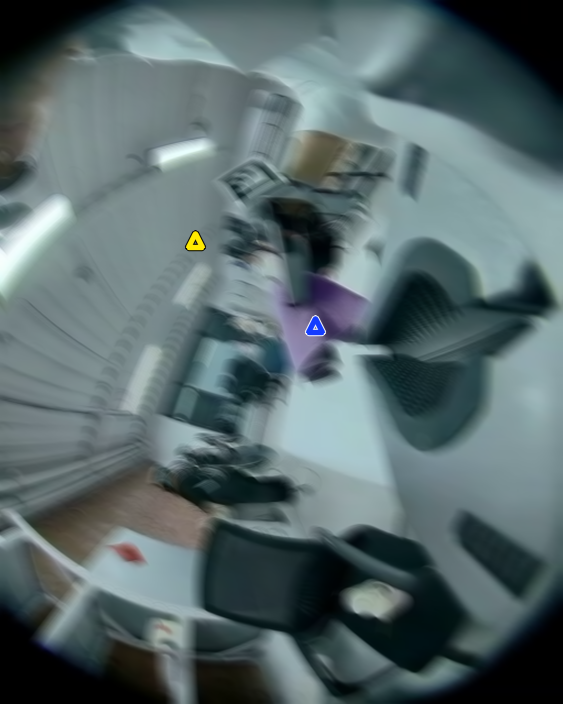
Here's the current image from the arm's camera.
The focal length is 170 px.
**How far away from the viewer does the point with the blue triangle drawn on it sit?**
0.2 m

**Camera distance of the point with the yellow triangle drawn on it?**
3.2 m

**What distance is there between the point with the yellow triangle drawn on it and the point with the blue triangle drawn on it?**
4.4 m

